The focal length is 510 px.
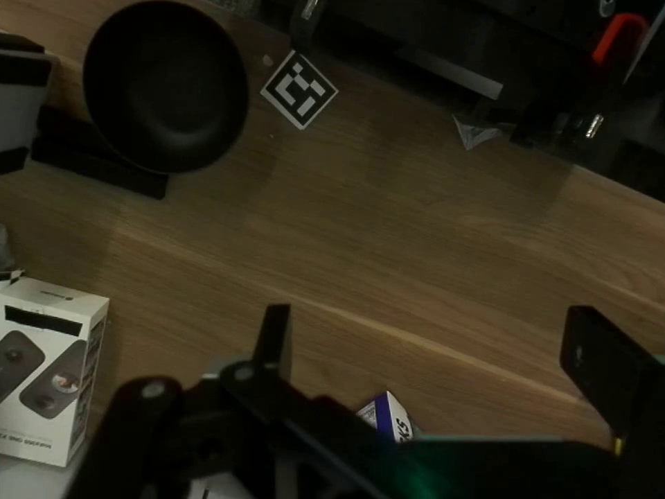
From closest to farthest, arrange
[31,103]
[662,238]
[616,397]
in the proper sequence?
[616,397], [31,103], [662,238]

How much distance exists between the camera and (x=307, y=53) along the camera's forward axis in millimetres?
578

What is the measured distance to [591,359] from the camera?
143 millimetres

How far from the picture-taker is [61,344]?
624mm

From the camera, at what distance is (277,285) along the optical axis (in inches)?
26.26

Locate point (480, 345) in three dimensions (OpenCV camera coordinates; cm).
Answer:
(20.3, 13.2, 69.8)

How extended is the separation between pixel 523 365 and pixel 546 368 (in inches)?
1.33

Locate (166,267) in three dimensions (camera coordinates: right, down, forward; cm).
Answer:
(-21.5, 2.3, 65.9)

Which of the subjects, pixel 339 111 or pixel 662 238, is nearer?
pixel 339 111

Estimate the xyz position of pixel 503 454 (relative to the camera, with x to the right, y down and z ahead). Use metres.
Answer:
(0.031, 0.037, 0.092)

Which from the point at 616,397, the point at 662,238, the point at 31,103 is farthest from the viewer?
the point at 662,238

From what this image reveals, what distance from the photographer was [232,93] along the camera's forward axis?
575 millimetres

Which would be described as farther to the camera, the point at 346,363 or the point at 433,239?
the point at 346,363

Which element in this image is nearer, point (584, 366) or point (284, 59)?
point (584, 366)

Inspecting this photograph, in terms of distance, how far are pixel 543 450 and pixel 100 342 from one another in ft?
2.265

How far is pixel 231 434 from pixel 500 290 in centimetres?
61.2

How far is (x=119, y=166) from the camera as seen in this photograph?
0.612 metres

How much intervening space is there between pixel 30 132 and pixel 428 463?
0.642 metres

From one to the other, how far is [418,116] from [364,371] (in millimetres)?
350

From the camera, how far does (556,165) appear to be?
0.625 meters

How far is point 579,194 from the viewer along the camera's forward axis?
63.6 centimetres

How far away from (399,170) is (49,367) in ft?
1.635

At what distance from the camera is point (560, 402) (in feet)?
2.392
